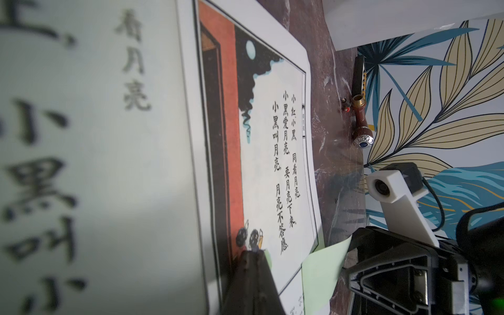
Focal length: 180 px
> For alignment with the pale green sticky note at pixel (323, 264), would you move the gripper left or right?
Right
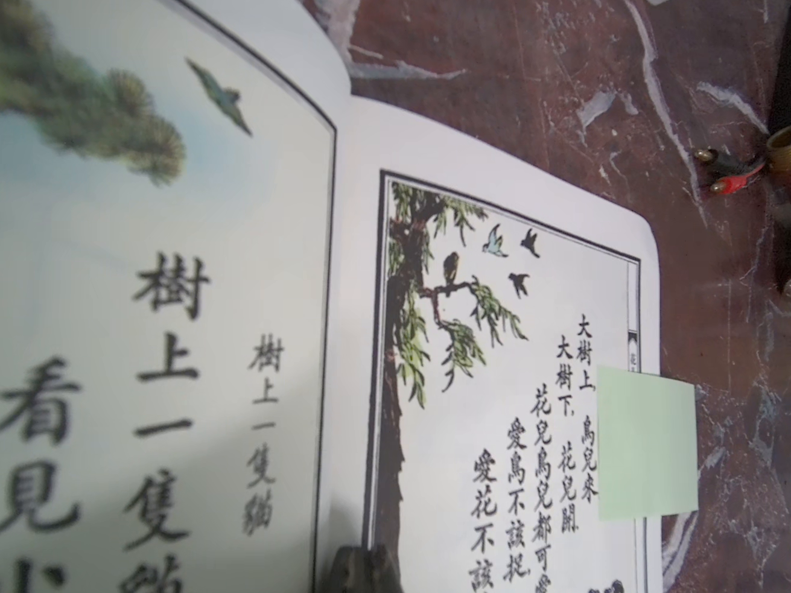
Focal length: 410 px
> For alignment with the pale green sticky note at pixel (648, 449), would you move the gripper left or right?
Right
